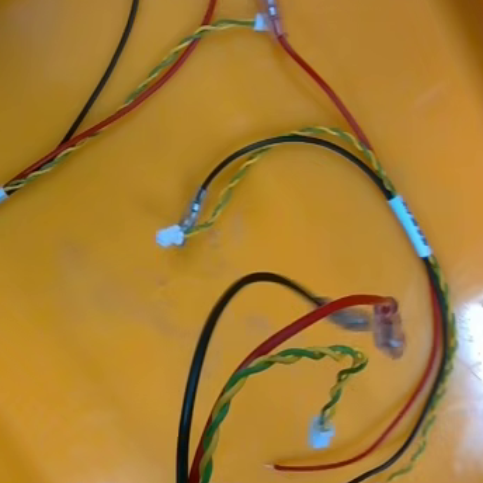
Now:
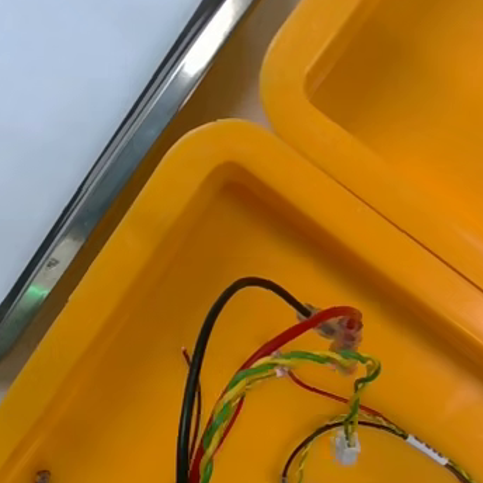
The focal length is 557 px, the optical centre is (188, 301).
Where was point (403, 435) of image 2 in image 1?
[389, 193]
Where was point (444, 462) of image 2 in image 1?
[424, 254]
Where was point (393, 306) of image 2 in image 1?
out of view
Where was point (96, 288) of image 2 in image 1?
out of view
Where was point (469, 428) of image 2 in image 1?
[479, 220]
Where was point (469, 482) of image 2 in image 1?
[443, 296]
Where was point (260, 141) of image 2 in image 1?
out of view
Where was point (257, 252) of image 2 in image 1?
out of view
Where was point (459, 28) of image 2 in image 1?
out of view
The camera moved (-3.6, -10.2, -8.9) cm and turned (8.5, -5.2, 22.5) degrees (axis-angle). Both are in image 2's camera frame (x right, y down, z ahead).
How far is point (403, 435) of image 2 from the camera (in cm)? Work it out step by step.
Match in image 1: (389, 193)
Lens distortion: small
Without the rotation = (389, 193) rotated by (-8.5, 5.2, -22.5) degrees = (399, 194)
Shift in y = 194 − 435 = -241 px
Pixels from centre = 194 − 301 = -107 px
Depth = (focal length × move down − pixels from centre × move ahead) ÷ shift = (557 × (-10.2) − (-107) × (-8.9)) ÷ (-241) = (-5681.4 − 952.3) ÷ (-241) = -6633.7 ÷ (-241) = 27.5 cm
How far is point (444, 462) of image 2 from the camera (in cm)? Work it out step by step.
Match in image 1: (424, 254)
Lens distortion: small
Without the rotation = (424, 254) rotated by (-8.5, 5.2, -22.5) degrees = (460, 235)
Shift in y = 235 − 462 = -227 px
Pixels from centre = 235 − 301 = -66 px
Depth = (focal length × move down − pixels from centre × move ahead) ÷ shift = (557 × (-10.2) − (-66) × (-8.9)) ÷ (-227) = (-5681.4 − 587.4) ÷ (-227) = -6268.8 ÷ (-227) = 27.6 cm
